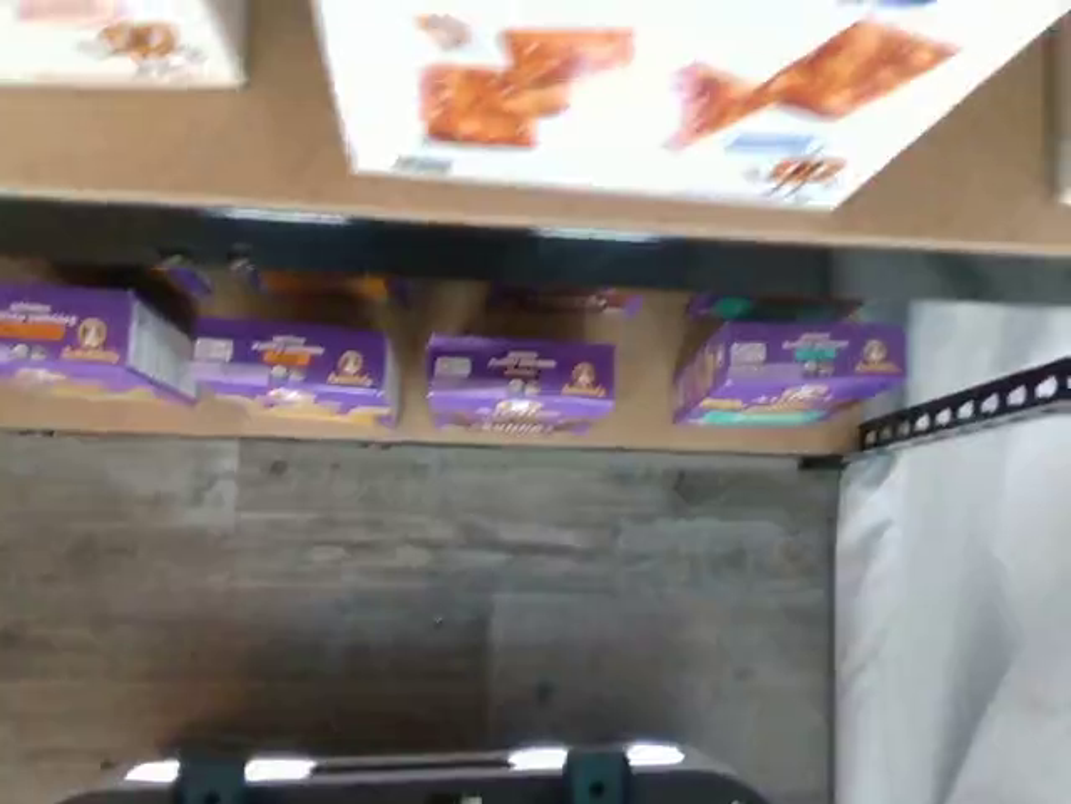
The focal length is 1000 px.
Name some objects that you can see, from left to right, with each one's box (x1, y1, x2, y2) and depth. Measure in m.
1. purple snack box: [0, 285, 196, 404], 0.721 m
2. purple snack box: [194, 318, 398, 427], 0.732 m
3. white snack box: [313, 0, 1071, 209], 0.230 m
4. purple snack box: [427, 335, 614, 434], 0.743 m
5. purple snack box: [487, 285, 643, 317], 0.913 m
6. purple snack box: [674, 323, 905, 425], 0.758 m
7. white curtain: [837, 303, 1071, 804], 0.963 m
8. black perforated metal bar: [858, 357, 1071, 454], 0.662 m

